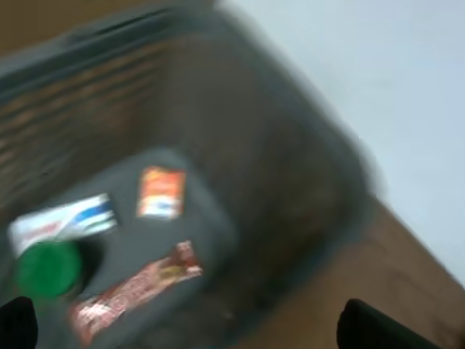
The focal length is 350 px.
In image coordinates, the gripper lies on the following side of the green-capped bottle: right.
As viewed by the camera, the gripper fingers sit, relative to the long foil-wrapped snack bar, on the right.
